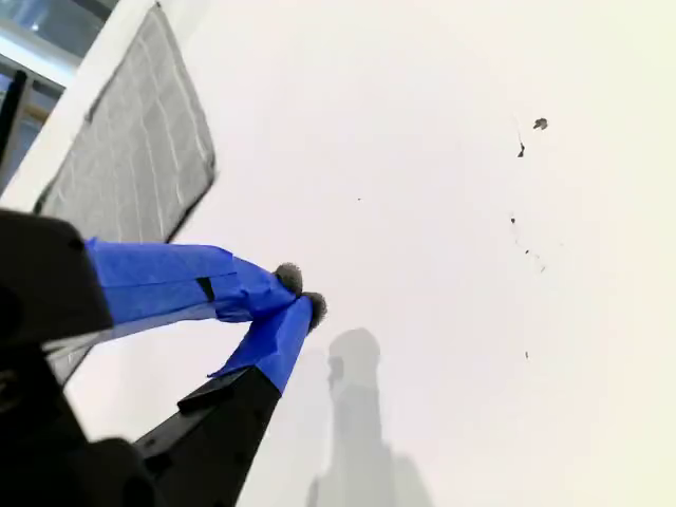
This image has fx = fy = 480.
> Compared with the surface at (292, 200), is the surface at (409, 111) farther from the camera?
no
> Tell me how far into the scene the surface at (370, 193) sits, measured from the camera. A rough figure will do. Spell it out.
eighteen centimetres
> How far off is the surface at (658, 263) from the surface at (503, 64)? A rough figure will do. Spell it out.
eight centimetres
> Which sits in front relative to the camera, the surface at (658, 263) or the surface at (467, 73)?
the surface at (658, 263)
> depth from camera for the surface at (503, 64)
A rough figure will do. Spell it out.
fifteen centimetres
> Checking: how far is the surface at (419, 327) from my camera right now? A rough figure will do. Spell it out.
fourteen centimetres
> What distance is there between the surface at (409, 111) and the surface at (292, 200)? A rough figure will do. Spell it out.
six centimetres
